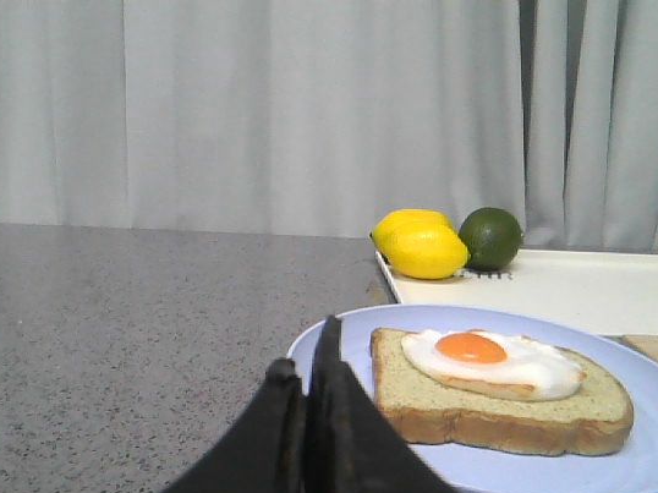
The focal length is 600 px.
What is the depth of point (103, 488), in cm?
27.6
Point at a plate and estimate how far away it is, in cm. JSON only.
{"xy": [599, 480], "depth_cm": 29.5}
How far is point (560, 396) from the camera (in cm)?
32.3
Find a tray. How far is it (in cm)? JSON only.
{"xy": [615, 294], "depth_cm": 60.0}
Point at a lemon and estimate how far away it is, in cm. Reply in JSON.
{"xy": [426, 250], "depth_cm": 58.8}
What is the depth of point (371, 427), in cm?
8.6
